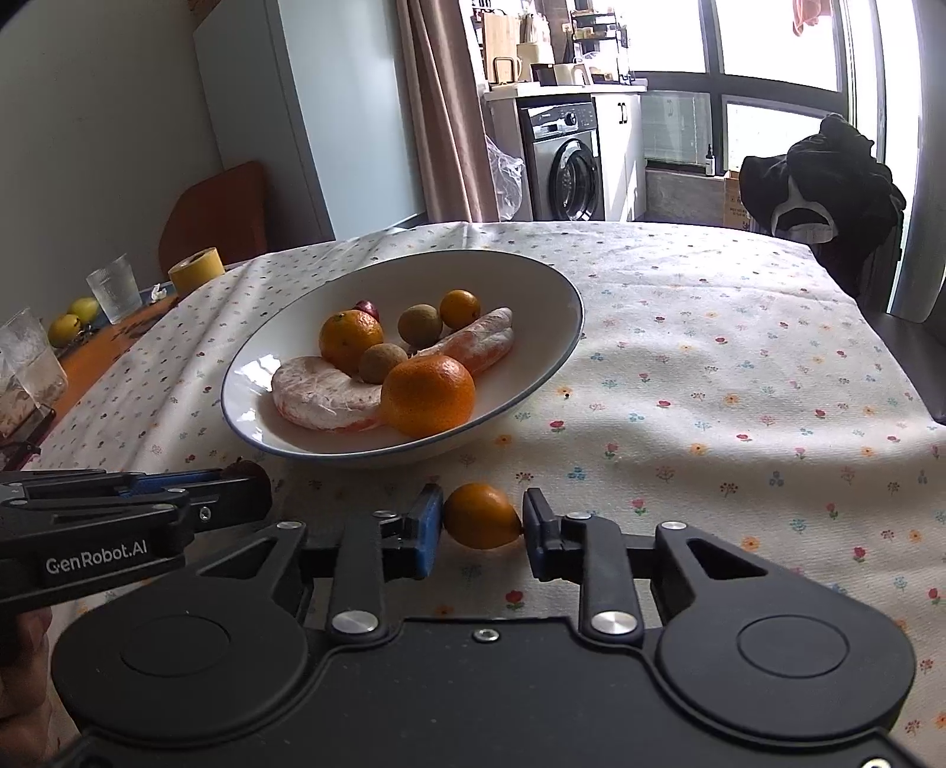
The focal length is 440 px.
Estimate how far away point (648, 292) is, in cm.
30.0
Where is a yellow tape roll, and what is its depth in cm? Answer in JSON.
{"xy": [195, 269], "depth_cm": 47.9}
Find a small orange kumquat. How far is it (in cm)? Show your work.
Location: (482, 514)
Edges: (463, 484), (495, 548)
Apparent size = √((495 − 463)² + (548 − 484)²) = 72 px
Physical size ≈ 2.3 cm
Depth = focal length × physical size / apparent size = 440 × 2.3 / 72 = 14.1 cm
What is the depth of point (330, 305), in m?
0.297
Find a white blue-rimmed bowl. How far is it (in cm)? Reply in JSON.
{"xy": [533, 308], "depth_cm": 25.3}
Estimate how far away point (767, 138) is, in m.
1.852
